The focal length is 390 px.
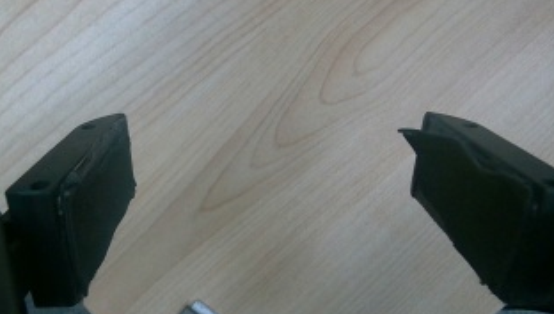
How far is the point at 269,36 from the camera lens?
188 mm

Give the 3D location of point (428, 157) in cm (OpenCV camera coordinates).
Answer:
(3.9, 0.0, 10.3)

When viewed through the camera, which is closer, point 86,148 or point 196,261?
point 86,148

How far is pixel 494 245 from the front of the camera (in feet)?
0.263

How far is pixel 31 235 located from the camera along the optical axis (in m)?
0.067

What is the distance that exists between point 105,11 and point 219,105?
72 mm

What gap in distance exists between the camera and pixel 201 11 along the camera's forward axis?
184 mm

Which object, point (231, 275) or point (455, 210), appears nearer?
point (455, 210)

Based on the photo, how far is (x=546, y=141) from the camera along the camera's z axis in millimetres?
204

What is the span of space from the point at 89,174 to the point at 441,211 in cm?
8.2

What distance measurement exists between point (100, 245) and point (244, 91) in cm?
11.8

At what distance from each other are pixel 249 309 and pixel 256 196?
0.055 metres

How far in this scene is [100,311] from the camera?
7.06 inches

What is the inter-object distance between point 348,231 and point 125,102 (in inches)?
4.95

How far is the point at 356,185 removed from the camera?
194mm

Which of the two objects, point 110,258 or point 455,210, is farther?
point 110,258

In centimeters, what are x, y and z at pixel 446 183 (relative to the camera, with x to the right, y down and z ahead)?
(4.0, 0.6, 9.6)

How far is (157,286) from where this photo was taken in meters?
0.183

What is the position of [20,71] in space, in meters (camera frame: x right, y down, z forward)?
(-0.124, -0.041, 0.174)

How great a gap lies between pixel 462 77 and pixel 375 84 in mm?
45

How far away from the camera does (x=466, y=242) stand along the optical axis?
0.292ft
